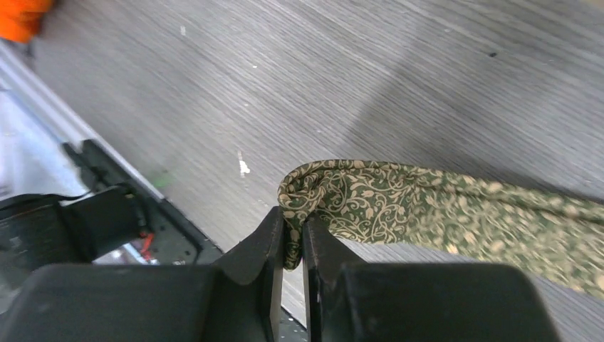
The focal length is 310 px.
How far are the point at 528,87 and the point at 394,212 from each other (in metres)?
0.091

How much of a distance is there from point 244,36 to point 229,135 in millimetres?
78

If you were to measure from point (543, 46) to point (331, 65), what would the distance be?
10.9 centimetres

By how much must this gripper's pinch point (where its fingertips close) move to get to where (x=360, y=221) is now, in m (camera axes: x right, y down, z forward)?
(0.036, 0.007, 0.014)

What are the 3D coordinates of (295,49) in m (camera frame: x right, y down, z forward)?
(-0.002, -0.084, 0.206)

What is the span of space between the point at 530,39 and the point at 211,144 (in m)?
0.229

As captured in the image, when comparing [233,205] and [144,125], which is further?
[144,125]

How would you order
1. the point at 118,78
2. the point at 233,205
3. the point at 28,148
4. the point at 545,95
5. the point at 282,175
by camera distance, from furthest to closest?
1. the point at 28,148
2. the point at 118,78
3. the point at 233,205
4. the point at 282,175
5. the point at 545,95

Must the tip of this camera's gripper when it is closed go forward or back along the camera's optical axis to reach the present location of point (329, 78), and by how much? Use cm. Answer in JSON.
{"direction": "forward", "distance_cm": 5.2}

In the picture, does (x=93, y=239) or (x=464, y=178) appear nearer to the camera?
(x=464, y=178)

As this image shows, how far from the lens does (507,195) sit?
16.1cm

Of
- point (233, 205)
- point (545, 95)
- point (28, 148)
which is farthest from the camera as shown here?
point (28, 148)

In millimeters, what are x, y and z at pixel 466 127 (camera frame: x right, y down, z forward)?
(94, -26, 171)

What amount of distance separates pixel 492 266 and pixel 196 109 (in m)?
0.266

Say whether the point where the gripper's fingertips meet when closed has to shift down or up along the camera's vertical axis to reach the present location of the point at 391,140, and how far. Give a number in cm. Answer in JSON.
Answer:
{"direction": "up", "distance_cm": 4.0}

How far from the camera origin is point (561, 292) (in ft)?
0.569

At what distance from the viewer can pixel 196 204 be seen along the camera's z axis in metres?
0.308

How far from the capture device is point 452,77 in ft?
0.547

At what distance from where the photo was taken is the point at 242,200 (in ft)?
0.901

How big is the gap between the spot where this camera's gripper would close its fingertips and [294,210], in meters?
0.023

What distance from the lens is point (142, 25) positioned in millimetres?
267

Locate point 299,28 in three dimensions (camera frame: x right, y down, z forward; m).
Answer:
(0.001, -0.096, 0.200)

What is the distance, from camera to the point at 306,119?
0.218 m

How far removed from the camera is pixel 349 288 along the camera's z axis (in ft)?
0.117

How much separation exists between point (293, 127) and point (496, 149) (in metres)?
0.128

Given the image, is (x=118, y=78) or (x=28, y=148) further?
(x=28, y=148)

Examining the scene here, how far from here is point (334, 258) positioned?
83mm
